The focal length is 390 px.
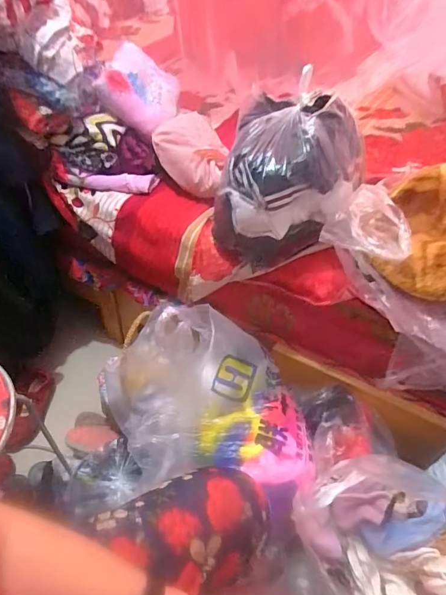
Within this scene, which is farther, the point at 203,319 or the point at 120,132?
the point at 120,132

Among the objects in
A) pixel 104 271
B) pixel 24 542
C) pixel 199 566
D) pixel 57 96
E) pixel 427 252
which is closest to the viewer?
pixel 24 542

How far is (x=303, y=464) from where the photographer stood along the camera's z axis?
62.4 cm

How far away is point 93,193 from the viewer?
36.35 inches

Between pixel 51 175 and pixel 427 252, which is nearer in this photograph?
pixel 427 252

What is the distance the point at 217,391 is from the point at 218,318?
0.414 ft

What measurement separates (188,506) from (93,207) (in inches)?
28.14

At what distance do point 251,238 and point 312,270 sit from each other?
12.4cm

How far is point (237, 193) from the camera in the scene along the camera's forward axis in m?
0.70

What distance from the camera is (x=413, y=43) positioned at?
4.315 ft

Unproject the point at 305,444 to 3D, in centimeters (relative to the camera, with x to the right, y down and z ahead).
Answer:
(13.8, 25.4, 65.4)

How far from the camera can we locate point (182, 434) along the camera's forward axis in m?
0.61

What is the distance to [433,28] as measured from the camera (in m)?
1.28

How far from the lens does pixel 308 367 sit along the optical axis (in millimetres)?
845

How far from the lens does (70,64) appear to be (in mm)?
858

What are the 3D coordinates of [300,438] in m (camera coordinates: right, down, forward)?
(0.127, 0.243, 0.651)

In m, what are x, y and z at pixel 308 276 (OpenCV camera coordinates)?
(0.146, -0.027, 0.748)

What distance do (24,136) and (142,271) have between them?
381 millimetres

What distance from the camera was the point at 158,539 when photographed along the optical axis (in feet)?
1.24

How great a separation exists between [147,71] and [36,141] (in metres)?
0.32

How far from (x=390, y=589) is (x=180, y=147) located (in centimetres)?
87.8

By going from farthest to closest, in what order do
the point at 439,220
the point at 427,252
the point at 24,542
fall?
the point at 439,220 > the point at 427,252 > the point at 24,542
